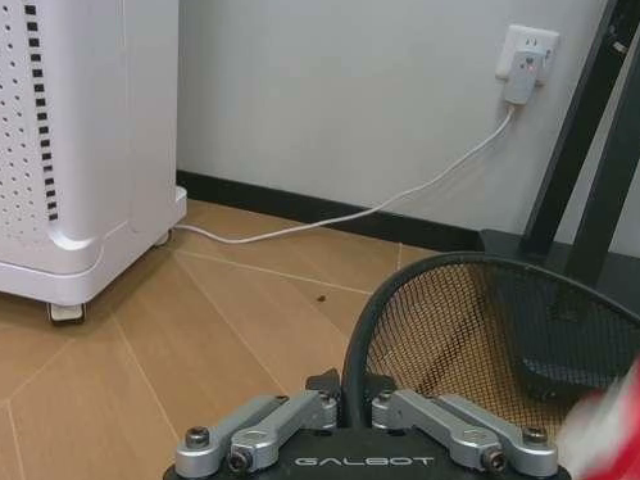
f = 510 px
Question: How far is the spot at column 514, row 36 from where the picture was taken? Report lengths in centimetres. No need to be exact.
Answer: ~87cm.

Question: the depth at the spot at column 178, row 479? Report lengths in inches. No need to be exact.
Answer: ~5in.

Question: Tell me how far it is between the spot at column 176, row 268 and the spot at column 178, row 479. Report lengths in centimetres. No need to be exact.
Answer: ~73cm.

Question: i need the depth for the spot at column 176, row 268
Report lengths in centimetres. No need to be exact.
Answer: ~84cm.

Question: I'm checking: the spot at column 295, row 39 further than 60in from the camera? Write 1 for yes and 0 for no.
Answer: 0

